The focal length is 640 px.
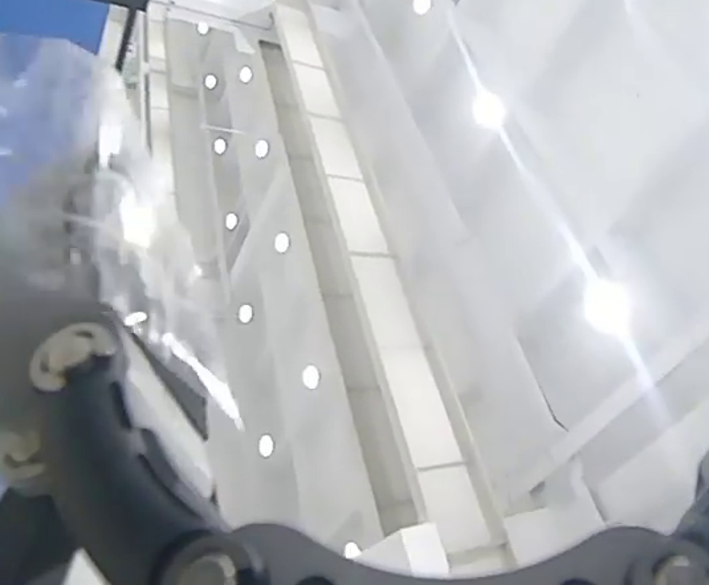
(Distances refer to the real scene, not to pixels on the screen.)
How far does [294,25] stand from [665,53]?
4.549m

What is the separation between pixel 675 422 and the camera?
14.555 ft

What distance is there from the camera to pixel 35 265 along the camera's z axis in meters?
0.092

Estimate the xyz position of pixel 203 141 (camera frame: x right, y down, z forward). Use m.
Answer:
(-1.960, -1.958, 8.314)

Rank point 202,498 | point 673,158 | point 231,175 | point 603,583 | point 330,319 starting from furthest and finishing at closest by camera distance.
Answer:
point 231,175 → point 330,319 → point 673,158 → point 202,498 → point 603,583

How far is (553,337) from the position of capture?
525.0 centimetres

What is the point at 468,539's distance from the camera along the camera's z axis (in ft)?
18.489

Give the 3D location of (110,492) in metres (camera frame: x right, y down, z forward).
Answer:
(-0.027, 0.022, 0.080)

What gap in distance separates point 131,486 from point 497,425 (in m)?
5.895

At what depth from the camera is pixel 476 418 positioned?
592.4 cm

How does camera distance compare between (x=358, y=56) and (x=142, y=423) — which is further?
(x=358, y=56)

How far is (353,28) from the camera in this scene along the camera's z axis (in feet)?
22.923

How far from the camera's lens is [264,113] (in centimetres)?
747.3

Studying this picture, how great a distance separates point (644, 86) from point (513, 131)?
129.9 centimetres

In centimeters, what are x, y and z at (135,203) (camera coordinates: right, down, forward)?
(-3.6, -1.5, 10.8)

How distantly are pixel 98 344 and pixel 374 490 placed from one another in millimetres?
6191

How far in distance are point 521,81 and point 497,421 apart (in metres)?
3.001

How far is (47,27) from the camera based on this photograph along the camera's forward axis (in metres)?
2.367

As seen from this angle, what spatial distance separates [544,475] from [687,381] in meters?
1.501

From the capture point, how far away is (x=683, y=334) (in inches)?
170.38

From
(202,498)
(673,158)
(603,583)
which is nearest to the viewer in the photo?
(603,583)

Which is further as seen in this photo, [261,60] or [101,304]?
[261,60]

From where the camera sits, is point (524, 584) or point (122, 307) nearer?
point (524, 584)
